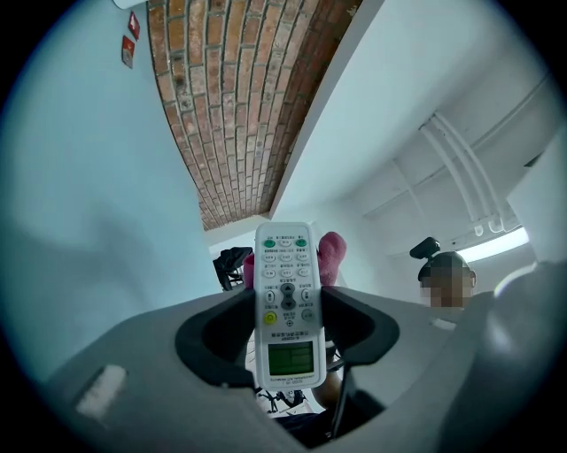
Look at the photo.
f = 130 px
Input: For this image, determine the depth of the remote at (285, 305).
Output: 8.2 cm
Input: distance from camera to the cloth at (334, 257)?
Output: 12.8 cm
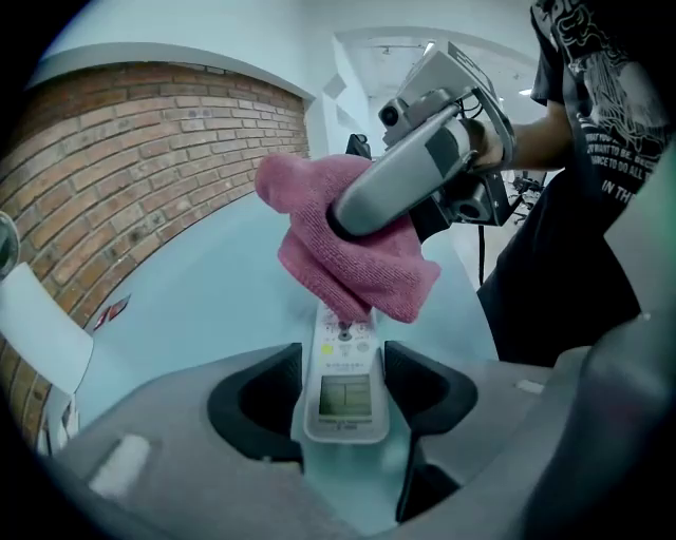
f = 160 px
Input: For this image, determine the depth of the white remote control at (344, 392).
Output: 5.8 cm
Input: distance from camera to the cloth at (349, 248)?
Output: 9.4 cm
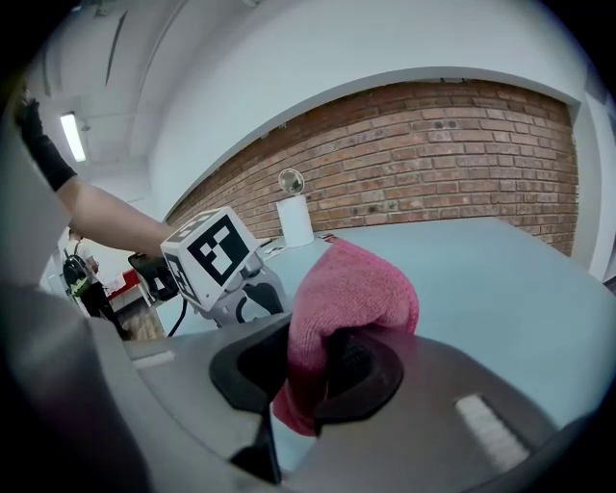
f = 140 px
Input: For this image, determine the depth of the pink cloth at (351, 284).
Output: 8.0 cm
Input: distance from camera to the spot at (386, 116)?
Output: 49.6 cm
